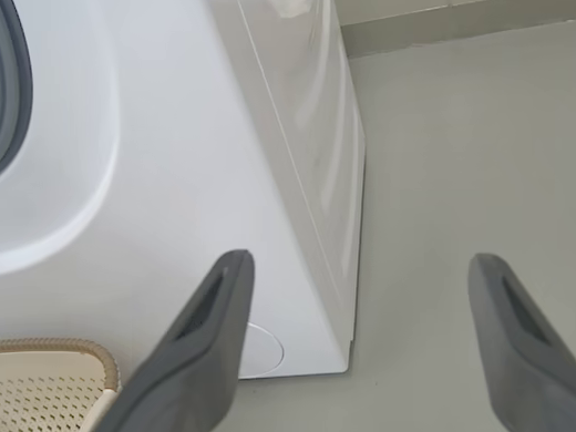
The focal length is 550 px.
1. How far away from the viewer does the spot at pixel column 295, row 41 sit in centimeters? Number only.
48.5
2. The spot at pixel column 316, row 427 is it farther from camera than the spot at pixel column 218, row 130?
Yes.
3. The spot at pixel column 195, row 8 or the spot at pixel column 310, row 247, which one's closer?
spot at pixel column 195, row 8
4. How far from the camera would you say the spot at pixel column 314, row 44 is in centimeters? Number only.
55.6
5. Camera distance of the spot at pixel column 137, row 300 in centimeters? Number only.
50.9
